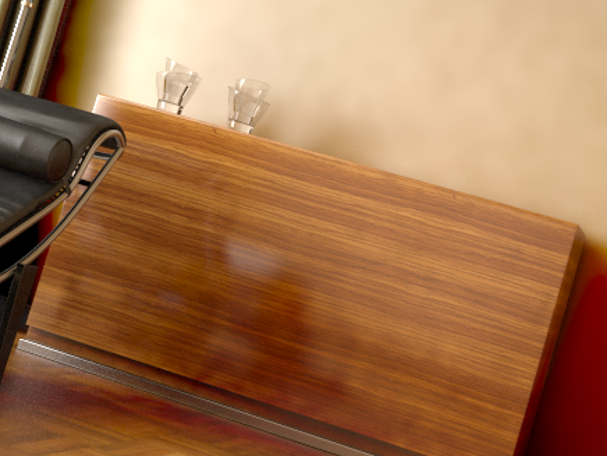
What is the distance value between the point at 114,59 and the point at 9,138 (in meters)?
1.34

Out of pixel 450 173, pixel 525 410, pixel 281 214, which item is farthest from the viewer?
pixel 450 173

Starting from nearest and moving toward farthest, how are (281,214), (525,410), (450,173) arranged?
(525,410)
(281,214)
(450,173)

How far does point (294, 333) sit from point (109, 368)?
644 mm

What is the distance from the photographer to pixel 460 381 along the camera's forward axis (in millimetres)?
3784

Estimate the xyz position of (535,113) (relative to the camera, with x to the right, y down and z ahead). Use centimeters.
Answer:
(81, -40, 424)

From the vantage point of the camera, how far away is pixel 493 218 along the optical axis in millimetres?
3802

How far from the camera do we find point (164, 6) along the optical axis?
467cm

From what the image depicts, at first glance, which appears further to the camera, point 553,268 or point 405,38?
point 405,38

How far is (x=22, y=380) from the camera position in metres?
3.65

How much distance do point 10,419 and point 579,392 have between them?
194 centimetres

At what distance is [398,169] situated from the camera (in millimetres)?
4357

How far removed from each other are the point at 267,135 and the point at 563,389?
1392 mm

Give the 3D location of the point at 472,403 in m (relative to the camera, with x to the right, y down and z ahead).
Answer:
(0.52, 0.54, 3.77)

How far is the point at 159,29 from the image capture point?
4.67 meters

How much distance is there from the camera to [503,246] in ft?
12.4

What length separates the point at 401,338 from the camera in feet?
12.6

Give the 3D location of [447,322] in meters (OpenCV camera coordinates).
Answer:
(0.45, 0.29, 3.81)

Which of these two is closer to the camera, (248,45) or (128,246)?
(128,246)

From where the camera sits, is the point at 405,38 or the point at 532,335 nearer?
the point at 532,335

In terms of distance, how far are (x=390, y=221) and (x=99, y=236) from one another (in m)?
0.99

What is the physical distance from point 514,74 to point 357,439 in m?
1.39

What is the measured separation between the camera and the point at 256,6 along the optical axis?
4.57m
